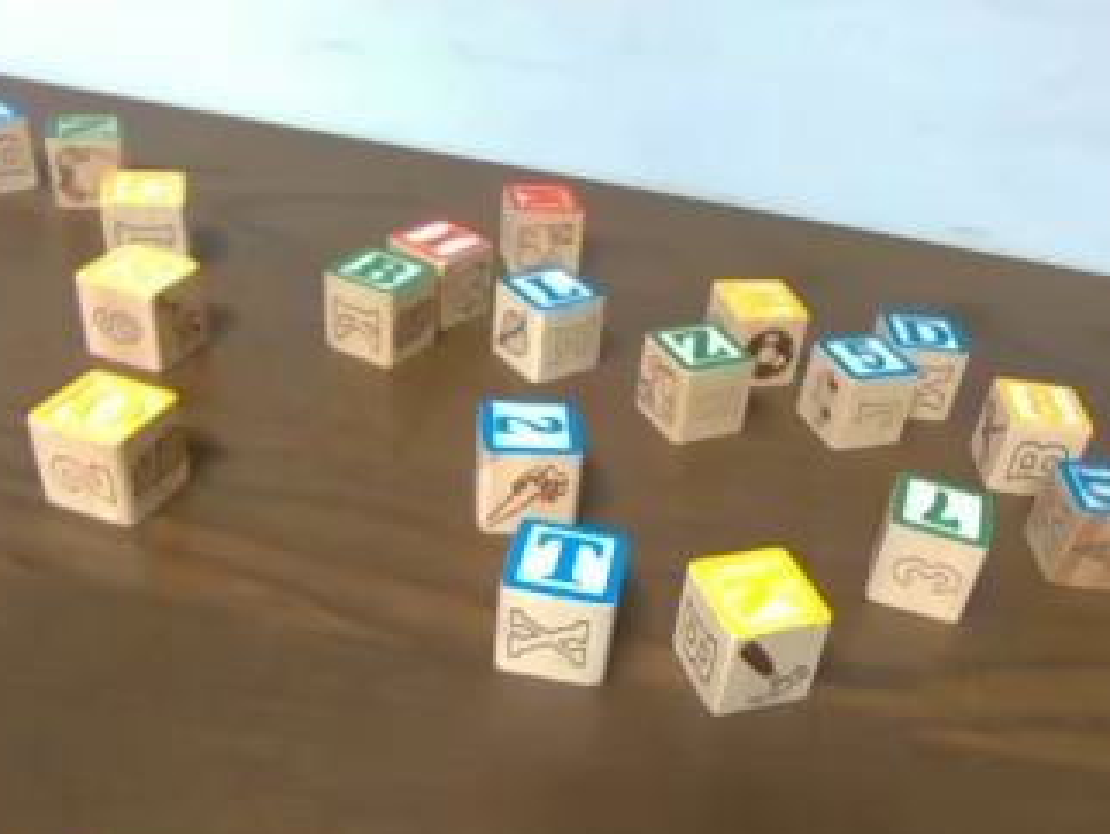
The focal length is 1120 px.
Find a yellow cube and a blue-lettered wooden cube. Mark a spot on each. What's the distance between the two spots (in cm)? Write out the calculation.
Yellow cube: pixel (749, 611), depth ≈ 28.4 cm
Blue-lettered wooden cube: pixel (556, 580), depth ≈ 28.2 cm
Gap across the image ≈ 4.9 cm
Depth gap = 28.4 − 28.2 = 0.2 cm
Distance = √(gap across the image² + depth gap²) = √(4.9² + 0.2²) = 4.9 cm
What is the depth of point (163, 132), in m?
0.548
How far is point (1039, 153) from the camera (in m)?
0.537
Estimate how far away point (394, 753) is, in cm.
27.3
